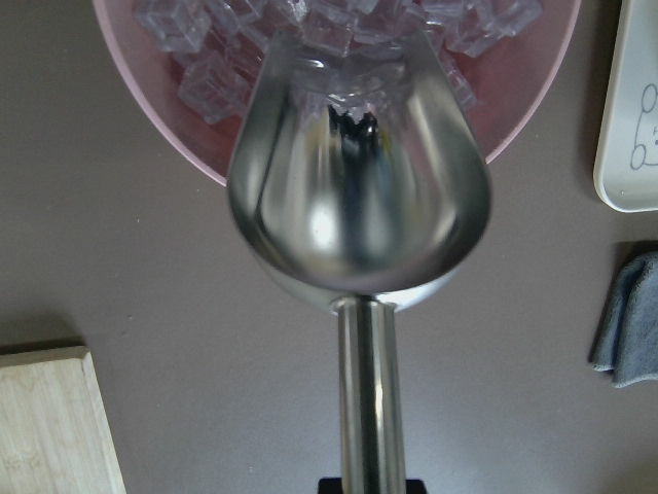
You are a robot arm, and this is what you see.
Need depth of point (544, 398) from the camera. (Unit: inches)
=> Approximately 16.2 inches.
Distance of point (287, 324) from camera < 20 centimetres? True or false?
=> False.
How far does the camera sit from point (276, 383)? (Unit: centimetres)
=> Approximately 34.9 centimetres.
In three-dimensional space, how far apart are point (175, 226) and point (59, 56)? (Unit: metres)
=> Approximately 0.111 metres.
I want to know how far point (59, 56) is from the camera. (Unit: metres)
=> Approximately 0.254 metres.
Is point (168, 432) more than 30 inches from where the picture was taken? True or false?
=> False.
